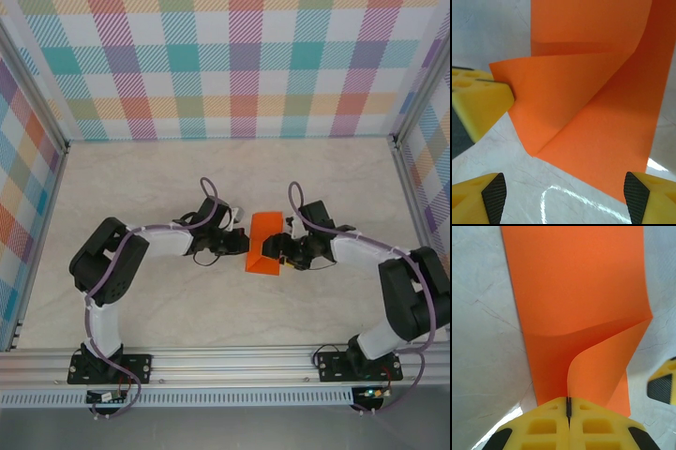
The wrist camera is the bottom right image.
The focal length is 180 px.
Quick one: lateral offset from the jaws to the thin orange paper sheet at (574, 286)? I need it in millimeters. From here, 4 millimeters right.
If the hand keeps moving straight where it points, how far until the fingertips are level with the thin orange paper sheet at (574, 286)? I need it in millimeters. Still 58 millimeters.
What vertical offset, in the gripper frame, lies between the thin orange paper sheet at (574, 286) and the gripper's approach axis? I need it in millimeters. It's 50 millimeters up.
